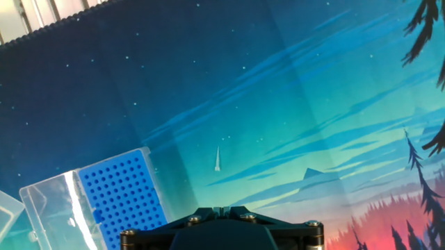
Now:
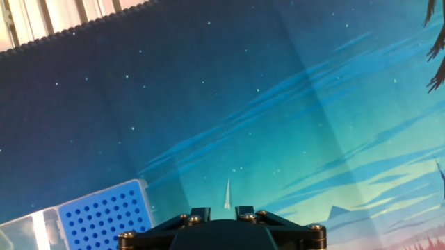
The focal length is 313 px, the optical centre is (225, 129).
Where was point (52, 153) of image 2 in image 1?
[69, 125]
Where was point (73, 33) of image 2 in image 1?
[77, 19]
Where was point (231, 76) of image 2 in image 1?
[220, 55]
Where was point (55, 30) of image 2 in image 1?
[61, 17]
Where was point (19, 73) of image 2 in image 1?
[35, 57]
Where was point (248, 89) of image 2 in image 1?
[235, 67]
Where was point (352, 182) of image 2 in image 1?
[325, 148]
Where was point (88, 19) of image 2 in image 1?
[89, 6]
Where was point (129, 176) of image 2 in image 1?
[134, 145]
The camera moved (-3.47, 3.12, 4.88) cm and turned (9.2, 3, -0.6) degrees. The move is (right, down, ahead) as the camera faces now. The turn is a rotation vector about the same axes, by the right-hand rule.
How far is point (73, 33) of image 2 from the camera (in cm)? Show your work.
Same point in image 1: (77, 19)
Lens distortion: small
Without the rotation = (77, 19) rotated by (-9.2, -3, 0.6) degrees = (64, 69)
Parallax in y = 69 - 33 = 36 px
Pixels from centre = 69 - 129 = -60 px
Depth = (focal length * move down - pixels from centre * move ahead) / parallax = (313 * 3.12 - (-60) * 4.88) / 36 = (976.56 - (-292.8)) / 36 = 1269.36 / 36 = 35.3 cm
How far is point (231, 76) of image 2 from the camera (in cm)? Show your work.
Same point in image 1: (220, 55)
Lens distortion: small
Without the rotation = (220, 55) rotated by (-9.2, -3, 0.6) degrees = (204, 106)
Parallax in y = 106 - 76 = 30 px
Pixels from centre = 106 - 129 = -23 px
Depth = (focal length * move down - pixels from centre * move ahead) / parallax = (313 * 3.12 - (-23) * 4.88) / 30 = (976.56 - (-112.24)) / 30 = 1088.8 / 30 = 36.3 cm
